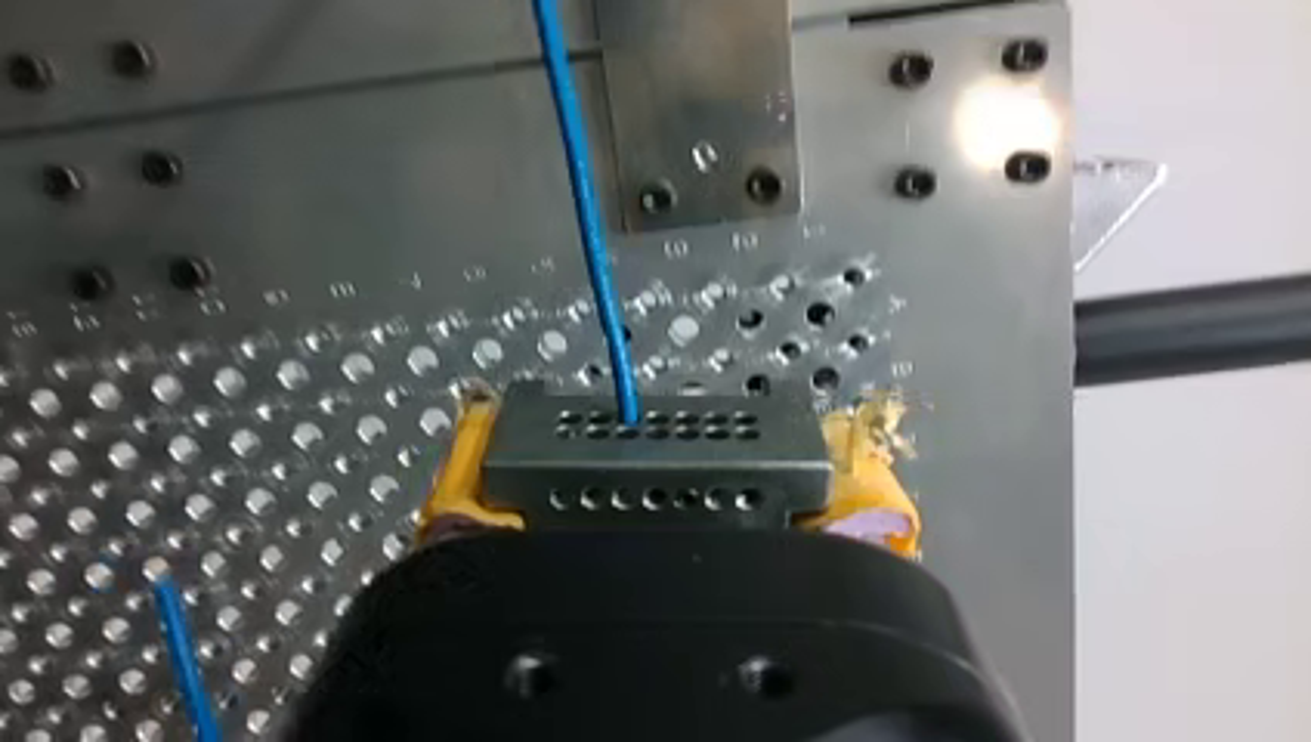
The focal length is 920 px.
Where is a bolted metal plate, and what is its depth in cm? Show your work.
Pixel: (697, 94)
Opposite edges: (610, 116), (793, 105)
Span in pixels = sqrt((793 - 610)**2 + (116 - 105)**2) = 183 px
Physical span ~ 5.0 cm
Depth = focal length * physical span / span in pixels = 920 * 5.0 / 183 = 25.1 cm
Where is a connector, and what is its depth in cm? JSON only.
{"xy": [647, 462], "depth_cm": 11.4}
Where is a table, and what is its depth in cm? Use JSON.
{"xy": [233, 403], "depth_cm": 28.9}
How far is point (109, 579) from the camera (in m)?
0.309
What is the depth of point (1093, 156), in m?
0.290
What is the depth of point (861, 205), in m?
0.266
